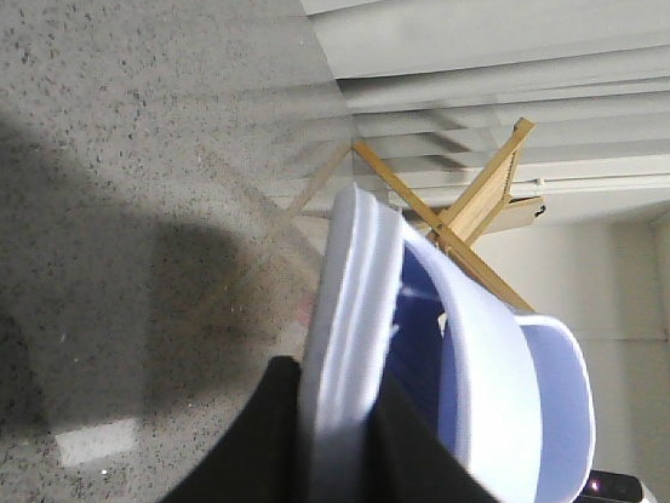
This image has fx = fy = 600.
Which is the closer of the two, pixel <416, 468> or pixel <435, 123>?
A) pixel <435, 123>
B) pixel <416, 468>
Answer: B
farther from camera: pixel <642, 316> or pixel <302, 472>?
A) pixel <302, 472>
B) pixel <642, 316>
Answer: B
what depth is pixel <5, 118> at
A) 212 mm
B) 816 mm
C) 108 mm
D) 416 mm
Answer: A
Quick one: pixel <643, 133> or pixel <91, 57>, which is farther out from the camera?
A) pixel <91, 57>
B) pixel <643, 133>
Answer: B
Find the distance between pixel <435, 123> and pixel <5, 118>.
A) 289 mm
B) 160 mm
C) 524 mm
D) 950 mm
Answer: D
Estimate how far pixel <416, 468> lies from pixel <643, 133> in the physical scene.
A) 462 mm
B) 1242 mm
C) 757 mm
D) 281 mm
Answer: B
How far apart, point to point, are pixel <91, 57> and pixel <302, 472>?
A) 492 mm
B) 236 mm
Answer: B
